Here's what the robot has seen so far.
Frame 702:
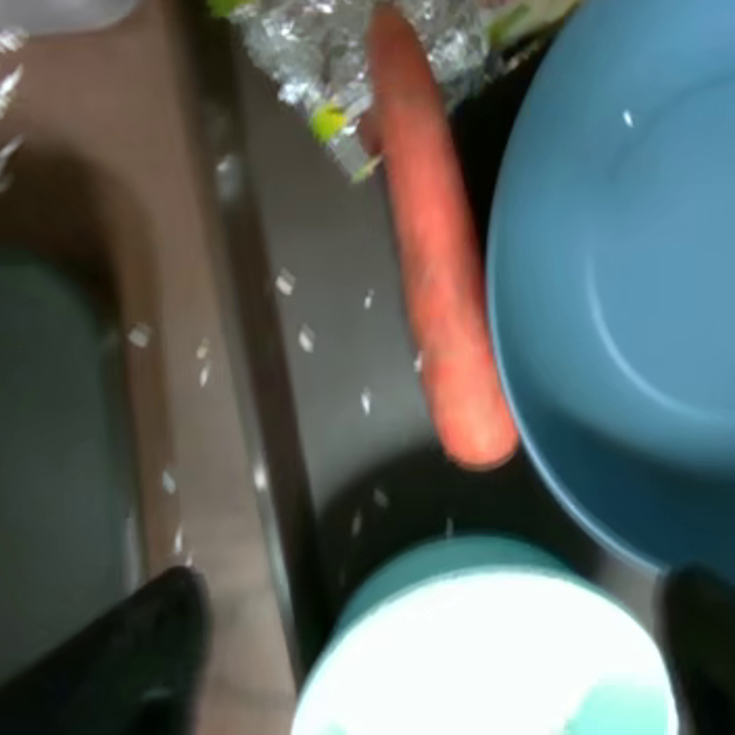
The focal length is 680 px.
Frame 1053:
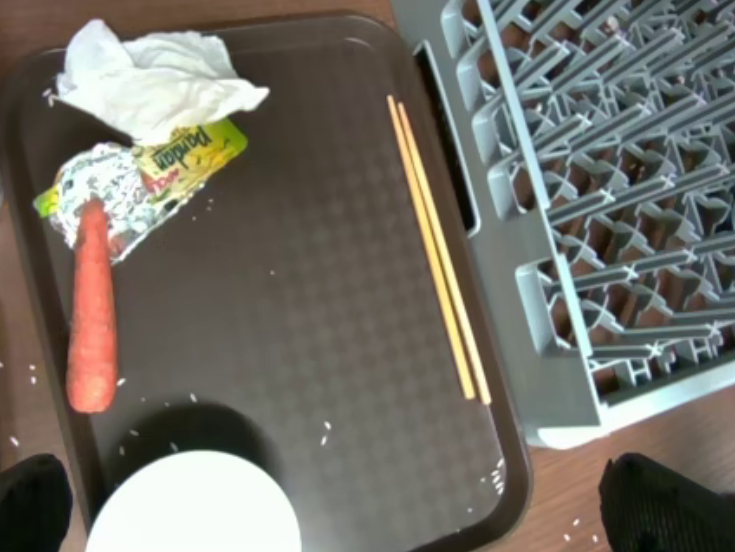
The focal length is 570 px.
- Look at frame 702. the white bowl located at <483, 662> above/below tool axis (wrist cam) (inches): down 5
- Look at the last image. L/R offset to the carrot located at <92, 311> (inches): left 6
